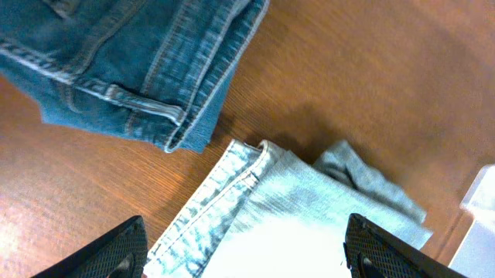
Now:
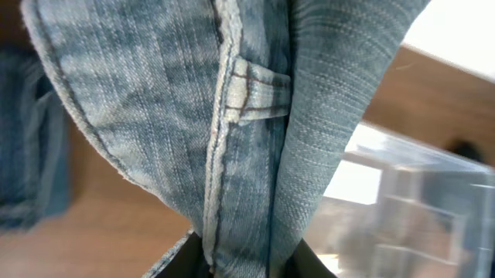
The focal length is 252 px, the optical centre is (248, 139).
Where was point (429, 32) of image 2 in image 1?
out of view
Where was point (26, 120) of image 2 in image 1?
[239, 0]
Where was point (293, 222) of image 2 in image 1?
moved
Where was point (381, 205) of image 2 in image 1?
out of view
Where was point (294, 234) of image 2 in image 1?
moved
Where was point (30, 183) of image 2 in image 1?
[201, 86]
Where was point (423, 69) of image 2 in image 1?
out of view
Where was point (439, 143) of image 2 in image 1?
out of view
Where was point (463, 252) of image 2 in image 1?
out of view
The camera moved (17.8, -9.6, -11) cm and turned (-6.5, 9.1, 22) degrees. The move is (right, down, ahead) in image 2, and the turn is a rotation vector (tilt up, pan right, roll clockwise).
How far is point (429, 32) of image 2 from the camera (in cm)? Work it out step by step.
Match in image 1: out of view, so can't triangulate
Depth by eye ≈ 51.0 cm
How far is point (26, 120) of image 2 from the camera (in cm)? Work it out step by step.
Match in image 1: (239, 0)
Lens distortion: small
Corrected for the turn = (239, 0) rotated by (6.5, -9.1, -22) degrees = (134, -22)
Disparity in y = -22 - 120 = -142 px
Pixels from centre = -22 - 139 = -161 px
Depth = (focal length · move down - pixels from centre · move ahead) / disparity = (252 · (-9.6) - (-161) · (-11)) / (-142) = (-2419.2 - 1771) / (-142) = -4190.2 / (-142) = 29.5 cm
